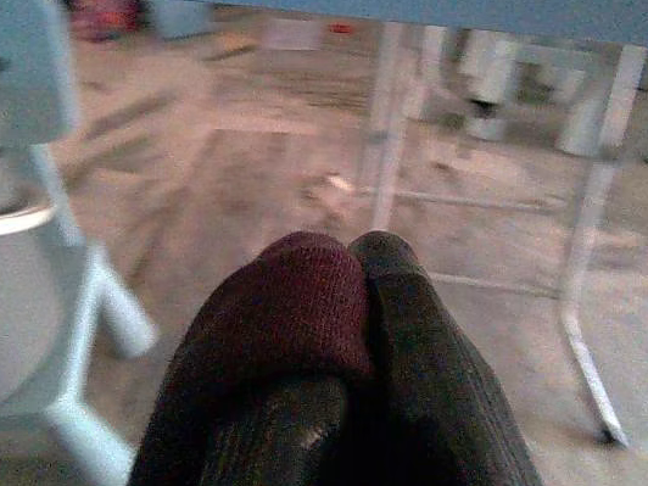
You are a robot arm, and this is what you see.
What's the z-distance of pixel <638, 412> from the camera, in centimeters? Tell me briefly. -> The depth of pixel <638, 412> is 88.8 centimeters.
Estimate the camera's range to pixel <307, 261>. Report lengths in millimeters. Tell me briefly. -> The distance between the lens and pixel <307, 261> is 69 millimeters.
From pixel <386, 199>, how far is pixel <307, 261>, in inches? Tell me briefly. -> The vector from pixel <386, 199> to pixel <307, 261> has a length of 31.1 inches.
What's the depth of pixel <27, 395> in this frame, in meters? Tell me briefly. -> The z-distance from the camera to pixel <27, 395> is 0.548 meters.
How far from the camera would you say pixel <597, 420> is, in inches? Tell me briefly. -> Looking through the camera, pixel <597, 420> is about 34.1 inches away.
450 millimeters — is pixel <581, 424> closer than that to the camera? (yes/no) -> No.
